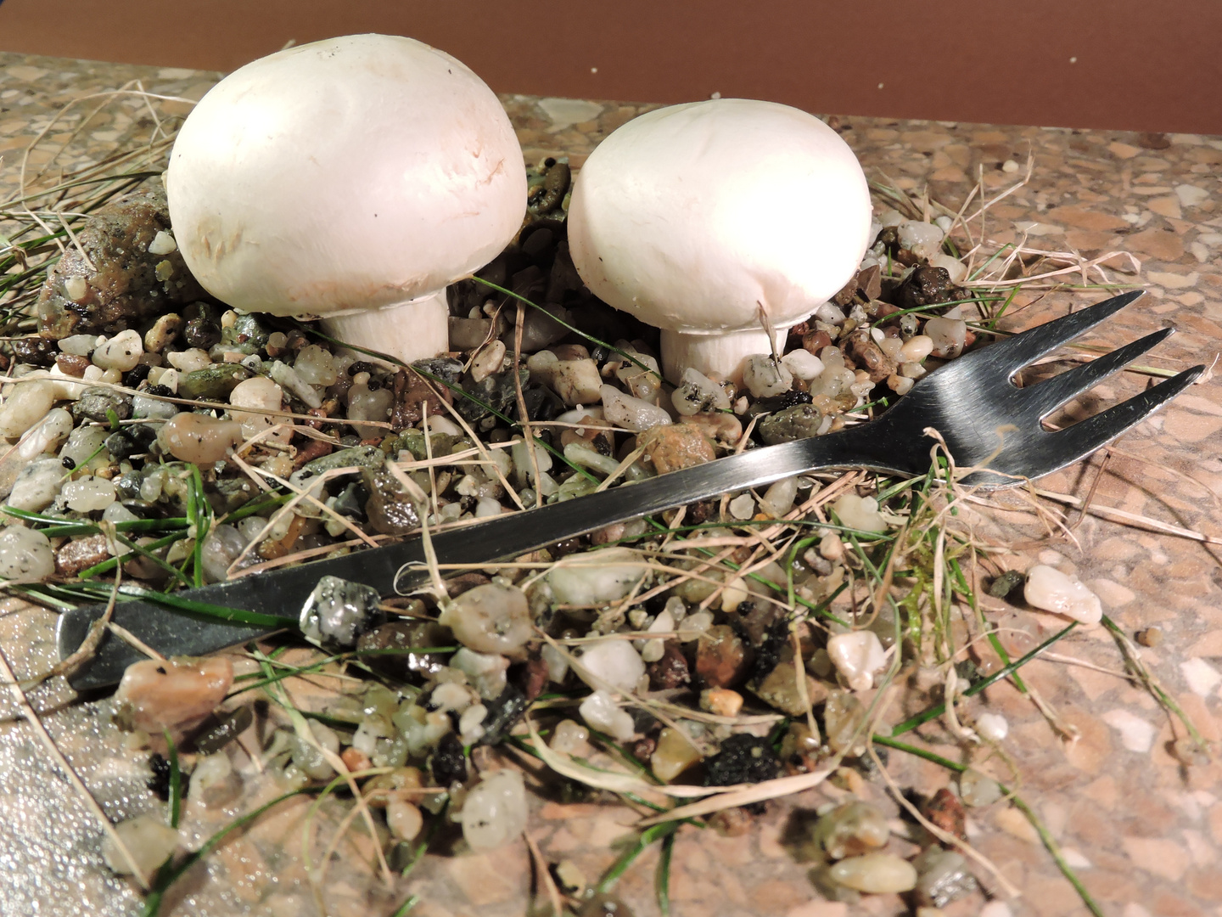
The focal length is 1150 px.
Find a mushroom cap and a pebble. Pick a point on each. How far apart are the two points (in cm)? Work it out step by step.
Mushroom cap: pixel (344, 178), depth ≈ 14.5 cm
Pebble: pixel (172, 692), depth ≈ 12.8 cm
Difference across the image ≈ 6.3 cm
Depth difference = 14.5 − 12.8 = 1.7 cm
Distance = √(difference across the image² + depth difference²) = √(6.3² + 1.7²) = 6.5 cm
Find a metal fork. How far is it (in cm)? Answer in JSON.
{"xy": [879, 445], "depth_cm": 15.8}
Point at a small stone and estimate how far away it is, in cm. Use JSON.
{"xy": [490, 619], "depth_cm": 13.1}
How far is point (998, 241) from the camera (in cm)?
20.6
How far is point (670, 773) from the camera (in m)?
0.129
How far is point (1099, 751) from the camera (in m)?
0.133
